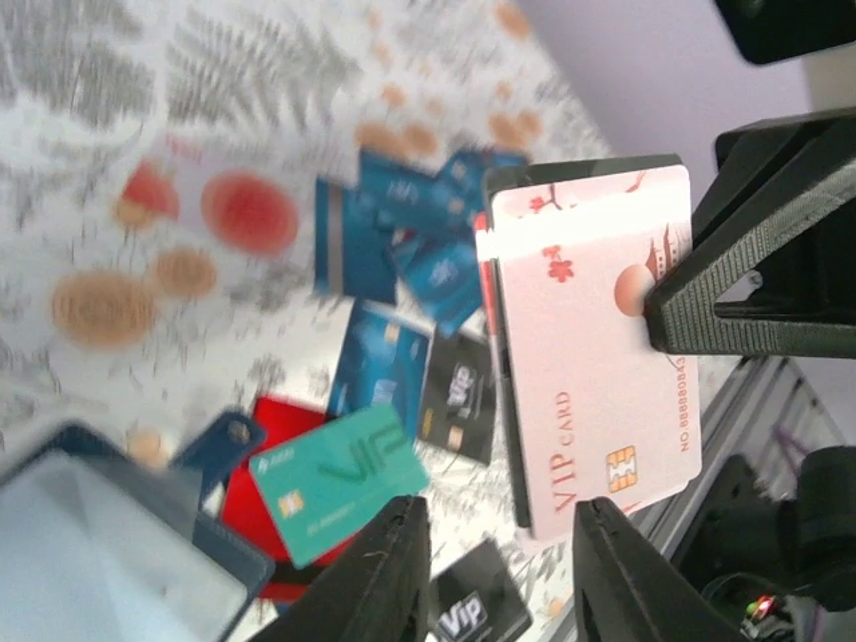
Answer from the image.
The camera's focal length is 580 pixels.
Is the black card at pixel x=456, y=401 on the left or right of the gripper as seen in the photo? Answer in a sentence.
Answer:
I'm going with left.
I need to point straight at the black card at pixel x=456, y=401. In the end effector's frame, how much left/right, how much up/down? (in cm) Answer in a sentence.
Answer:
The sideways and vertical offset from the gripper's axis to the black card at pixel x=456, y=401 is 2.8 centimetres to the left and 12.7 centimetres down.
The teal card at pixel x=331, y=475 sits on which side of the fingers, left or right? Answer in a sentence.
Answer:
For the teal card at pixel x=331, y=475, it's left.
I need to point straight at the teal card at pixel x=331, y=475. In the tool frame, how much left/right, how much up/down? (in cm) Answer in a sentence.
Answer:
To center the teal card at pixel x=331, y=475 on the tool axis, the gripper moves 8.5 centimetres to the left and 12.1 centimetres down.
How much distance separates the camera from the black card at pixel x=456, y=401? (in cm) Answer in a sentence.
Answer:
The black card at pixel x=456, y=401 sits about 35.9 centimetres away.
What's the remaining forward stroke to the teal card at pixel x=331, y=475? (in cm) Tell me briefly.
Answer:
About 15.6 centimetres.
